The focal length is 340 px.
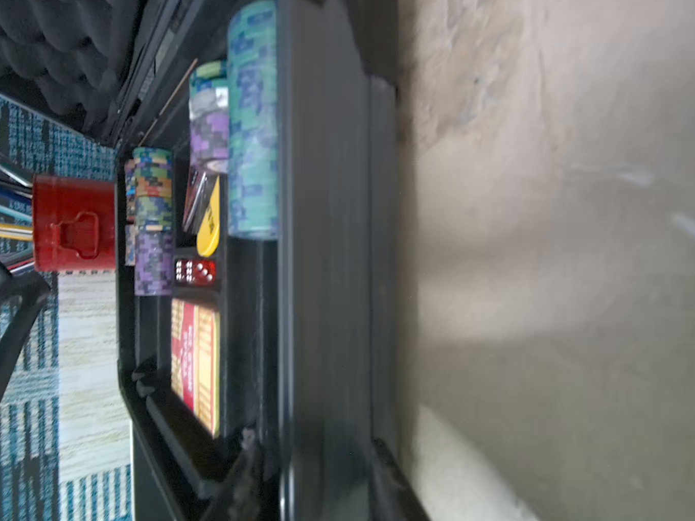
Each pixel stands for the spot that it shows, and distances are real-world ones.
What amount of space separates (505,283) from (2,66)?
36.6 cm

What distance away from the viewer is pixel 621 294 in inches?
3.24

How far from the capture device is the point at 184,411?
0.23 meters

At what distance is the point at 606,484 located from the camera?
0.277ft

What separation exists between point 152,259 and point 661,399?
29.1 cm

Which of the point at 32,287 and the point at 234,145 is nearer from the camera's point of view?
the point at 234,145

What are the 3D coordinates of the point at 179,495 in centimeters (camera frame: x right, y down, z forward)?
(-8.3, 10.8, 16.0)

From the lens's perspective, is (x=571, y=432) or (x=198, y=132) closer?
(x=571, y=432)

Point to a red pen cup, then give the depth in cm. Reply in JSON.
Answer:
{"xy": [72, 230], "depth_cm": 29.9}

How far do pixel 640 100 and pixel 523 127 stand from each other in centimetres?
2.3

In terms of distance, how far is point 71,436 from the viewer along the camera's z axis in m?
0.42

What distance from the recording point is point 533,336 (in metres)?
0.10

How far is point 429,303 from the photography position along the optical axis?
12.0 centimetres

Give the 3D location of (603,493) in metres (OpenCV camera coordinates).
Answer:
(0.058, 0.050, 0.084)

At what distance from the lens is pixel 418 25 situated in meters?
0.12

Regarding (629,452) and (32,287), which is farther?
(32,287)

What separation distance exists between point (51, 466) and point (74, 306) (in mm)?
195

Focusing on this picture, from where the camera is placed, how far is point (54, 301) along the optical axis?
408 mm
